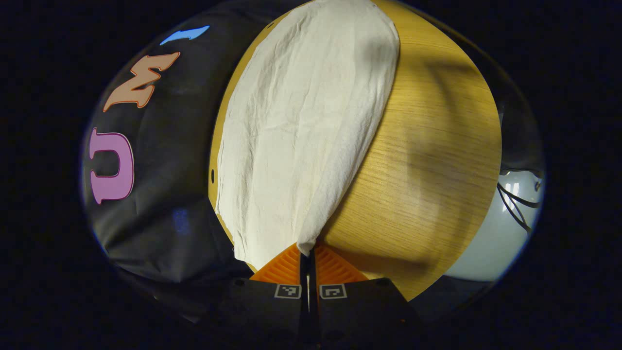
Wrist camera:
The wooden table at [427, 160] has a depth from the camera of 7.2cm.
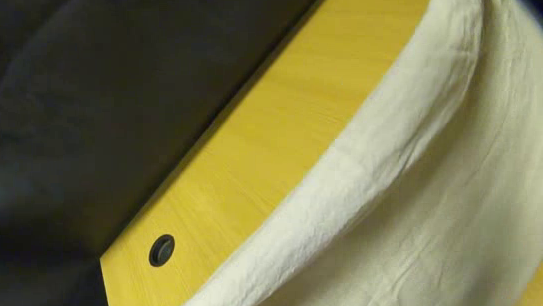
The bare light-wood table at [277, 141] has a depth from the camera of 45.1cm.
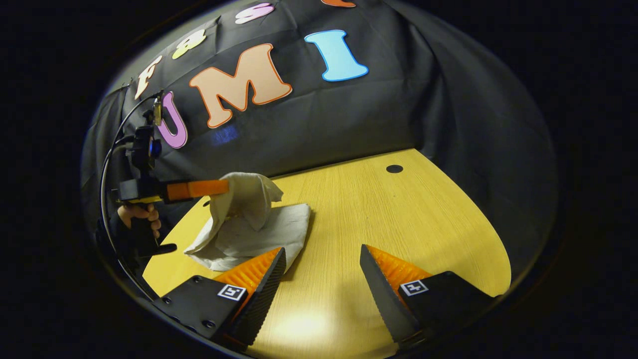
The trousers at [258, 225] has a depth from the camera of 35.4cm.
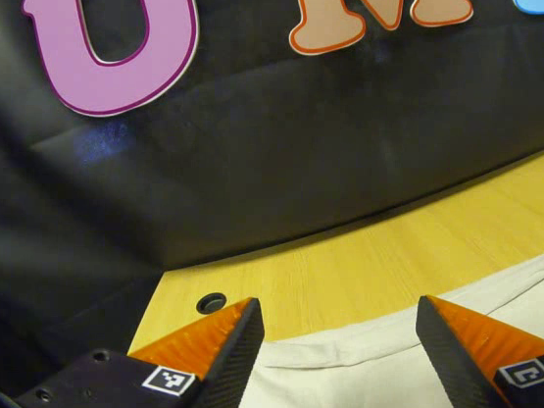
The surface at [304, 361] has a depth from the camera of 30.4cm.
